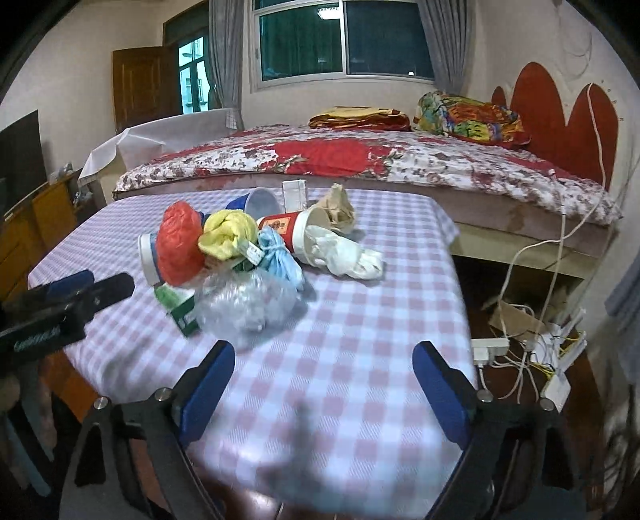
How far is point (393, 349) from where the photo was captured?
195mm

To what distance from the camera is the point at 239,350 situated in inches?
8.10

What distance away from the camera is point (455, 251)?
59.6 centimetres

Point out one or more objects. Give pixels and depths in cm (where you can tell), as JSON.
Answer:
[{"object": "white glove", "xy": [343, 256], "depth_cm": 26.1}, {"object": "yellow wad", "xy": [227, 234], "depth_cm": 23.1}, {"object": "cables", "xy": [523, 364]}]

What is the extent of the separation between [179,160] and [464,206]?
2.971ft

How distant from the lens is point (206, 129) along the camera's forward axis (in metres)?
1.358

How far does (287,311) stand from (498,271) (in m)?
0.970

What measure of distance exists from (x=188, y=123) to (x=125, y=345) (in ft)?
5.103

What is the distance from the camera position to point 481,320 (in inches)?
28.73

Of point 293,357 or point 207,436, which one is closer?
point 207,436

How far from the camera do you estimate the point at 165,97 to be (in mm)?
1803

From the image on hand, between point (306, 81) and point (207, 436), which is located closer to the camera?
point (207, 436)

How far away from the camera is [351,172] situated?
0.531m

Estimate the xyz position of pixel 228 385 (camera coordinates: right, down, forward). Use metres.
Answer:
(-0.077, 0.090, 0.176)

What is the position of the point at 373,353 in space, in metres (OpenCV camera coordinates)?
(0.042, 0.065, 0.194)

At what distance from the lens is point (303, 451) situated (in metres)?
0.132

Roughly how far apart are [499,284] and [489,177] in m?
0.522

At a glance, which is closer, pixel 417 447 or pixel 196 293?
pixel 417 447
